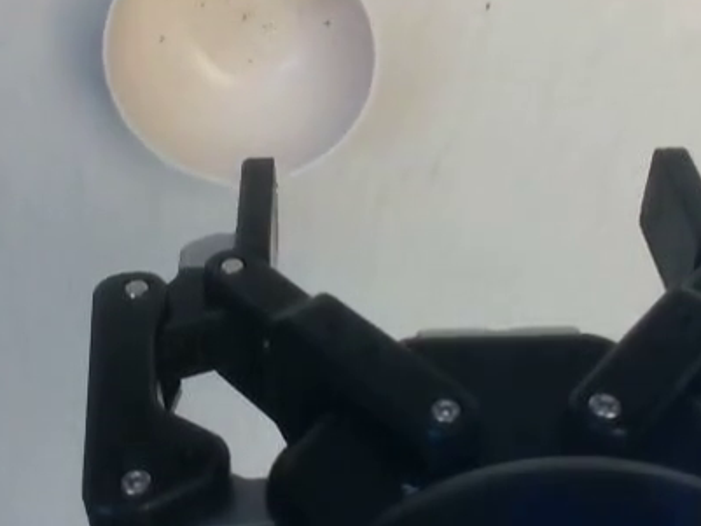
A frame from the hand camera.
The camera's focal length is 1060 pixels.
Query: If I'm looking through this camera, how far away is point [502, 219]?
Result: 0.585 metres.
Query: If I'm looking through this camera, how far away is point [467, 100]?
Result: 0.543 metres.
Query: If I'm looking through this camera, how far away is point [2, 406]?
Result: 0.638 metres.
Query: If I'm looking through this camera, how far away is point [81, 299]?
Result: 0.597 metres.
